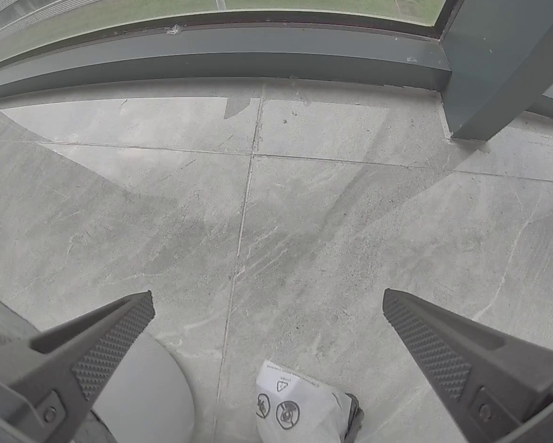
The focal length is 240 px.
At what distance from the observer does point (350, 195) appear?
261mm

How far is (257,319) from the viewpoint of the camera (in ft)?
0.829

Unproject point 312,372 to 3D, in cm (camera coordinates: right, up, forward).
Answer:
(3.8, -15.8, 24.0)

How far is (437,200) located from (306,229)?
0.156 metres

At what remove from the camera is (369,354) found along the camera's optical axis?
0.239 meters

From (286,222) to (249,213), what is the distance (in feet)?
0.132

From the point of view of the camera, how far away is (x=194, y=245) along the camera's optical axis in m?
0.262

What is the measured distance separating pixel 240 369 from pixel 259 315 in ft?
0.209

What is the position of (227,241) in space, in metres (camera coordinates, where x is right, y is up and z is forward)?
(-0.052, -0.022, 0.262)

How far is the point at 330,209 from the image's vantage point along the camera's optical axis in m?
0.262

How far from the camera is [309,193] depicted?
10.35 inches

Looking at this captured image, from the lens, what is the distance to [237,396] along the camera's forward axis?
24.2 cm

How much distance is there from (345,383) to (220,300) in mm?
158

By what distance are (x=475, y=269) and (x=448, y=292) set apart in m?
0.044

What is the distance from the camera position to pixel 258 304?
0.837 ft

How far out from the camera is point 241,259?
0.261 metres

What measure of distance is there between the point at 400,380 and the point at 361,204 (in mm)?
197

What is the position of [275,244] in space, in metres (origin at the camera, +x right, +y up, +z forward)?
(-0.001, -0.024, 0.261)
